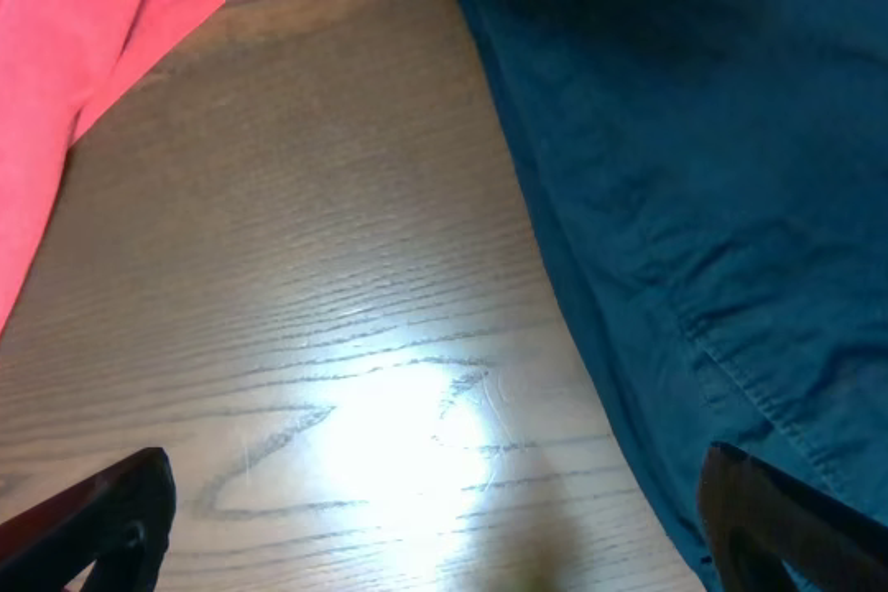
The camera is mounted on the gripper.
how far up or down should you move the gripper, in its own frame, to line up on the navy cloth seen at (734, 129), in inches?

Up 1.6 in.

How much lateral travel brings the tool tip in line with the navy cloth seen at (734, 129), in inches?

Right 5.0 in.

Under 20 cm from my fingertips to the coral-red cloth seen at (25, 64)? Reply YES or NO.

NO.

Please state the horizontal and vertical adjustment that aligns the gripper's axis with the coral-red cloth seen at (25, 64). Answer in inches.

Left 7.6 in; up 2.6 in.

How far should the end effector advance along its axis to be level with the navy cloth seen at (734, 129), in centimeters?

About 16.3 cm.

